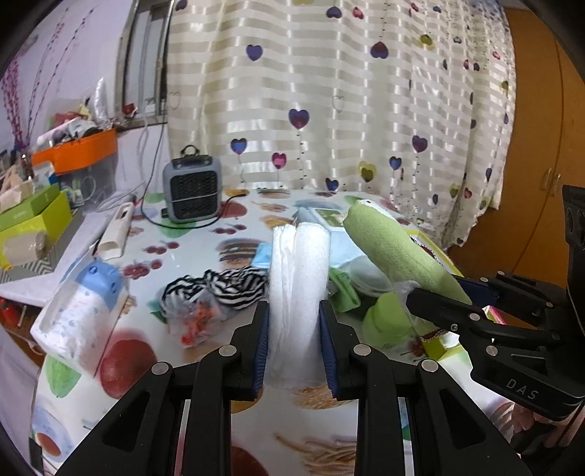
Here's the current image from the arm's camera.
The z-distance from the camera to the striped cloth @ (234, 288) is 272 millimetres.
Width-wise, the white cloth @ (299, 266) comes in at 25 millimetres.
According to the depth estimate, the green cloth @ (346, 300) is 259 millimetres from the camera.
